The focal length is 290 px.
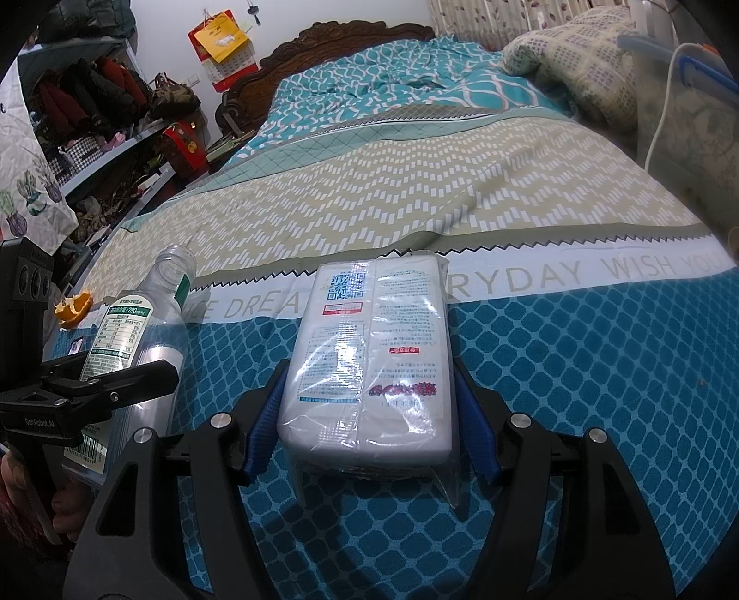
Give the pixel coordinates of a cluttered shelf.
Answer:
(101,115)

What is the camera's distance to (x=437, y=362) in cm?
9.3

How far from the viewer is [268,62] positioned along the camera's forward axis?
144.4 cm

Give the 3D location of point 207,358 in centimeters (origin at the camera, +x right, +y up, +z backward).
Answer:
(-11.2, -4.3, -17.1)

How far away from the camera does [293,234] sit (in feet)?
0.81

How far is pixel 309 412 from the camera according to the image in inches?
3.49

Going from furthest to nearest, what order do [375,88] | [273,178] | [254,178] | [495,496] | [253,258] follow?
[375,88]
[254,178]
[273,178]
[253,258]
[495,496]

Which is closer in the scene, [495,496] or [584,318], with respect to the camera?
[495,496]

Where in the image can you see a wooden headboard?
(333, 41)

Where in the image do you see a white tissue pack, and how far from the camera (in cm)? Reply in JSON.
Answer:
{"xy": [374, 355], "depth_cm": 10.0}

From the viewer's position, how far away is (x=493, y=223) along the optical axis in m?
0.18

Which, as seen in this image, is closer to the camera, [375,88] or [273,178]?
[273,178]

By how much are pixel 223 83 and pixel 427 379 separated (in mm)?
2401

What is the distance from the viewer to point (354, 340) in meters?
0.11

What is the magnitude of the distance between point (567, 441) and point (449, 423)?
4.0 cm

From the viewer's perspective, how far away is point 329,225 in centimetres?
24.3

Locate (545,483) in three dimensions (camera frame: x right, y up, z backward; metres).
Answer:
(0.041, -0.044, -0.046)

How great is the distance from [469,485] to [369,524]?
0.139ft

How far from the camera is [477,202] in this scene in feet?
0.67

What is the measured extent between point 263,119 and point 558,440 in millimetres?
2290
